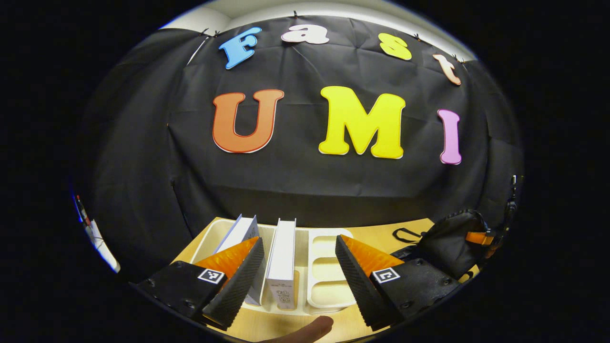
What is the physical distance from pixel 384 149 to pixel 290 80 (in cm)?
47.8

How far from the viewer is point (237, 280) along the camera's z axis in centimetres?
6.7

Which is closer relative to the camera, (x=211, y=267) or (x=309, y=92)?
(x=211, y=267)

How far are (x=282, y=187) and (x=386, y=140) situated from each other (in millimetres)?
457

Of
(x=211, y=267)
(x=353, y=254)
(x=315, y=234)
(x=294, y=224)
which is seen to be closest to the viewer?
(x=211, y=267)

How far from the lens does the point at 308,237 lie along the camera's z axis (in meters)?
0.315

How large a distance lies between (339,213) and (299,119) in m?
0.448

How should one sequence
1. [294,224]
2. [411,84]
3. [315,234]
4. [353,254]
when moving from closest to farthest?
1. [353,254]
2. [294,224]
3. [315,234]
4. [411,84]

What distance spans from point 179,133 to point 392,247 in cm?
105.5

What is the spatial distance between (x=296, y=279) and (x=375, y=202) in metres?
0.458

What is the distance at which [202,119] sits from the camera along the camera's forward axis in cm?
50.0

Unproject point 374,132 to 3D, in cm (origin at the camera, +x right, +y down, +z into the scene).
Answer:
(27.4, -18.6, 51.9)

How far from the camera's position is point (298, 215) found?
1.967 feet

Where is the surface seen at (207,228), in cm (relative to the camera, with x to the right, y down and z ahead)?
(-40.5, 25.8, 51.0)

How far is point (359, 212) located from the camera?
1.972ft

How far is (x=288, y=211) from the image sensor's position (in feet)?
1.952

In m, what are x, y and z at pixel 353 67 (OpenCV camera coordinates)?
(0.203, -0.498, 0.449)

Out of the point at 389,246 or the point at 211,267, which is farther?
the point at 389,246

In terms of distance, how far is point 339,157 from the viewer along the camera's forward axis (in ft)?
1.797

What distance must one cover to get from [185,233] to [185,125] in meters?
0.632

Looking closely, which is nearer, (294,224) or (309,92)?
(294,224)

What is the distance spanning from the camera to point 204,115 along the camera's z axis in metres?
0.496

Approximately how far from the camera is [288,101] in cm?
50.1
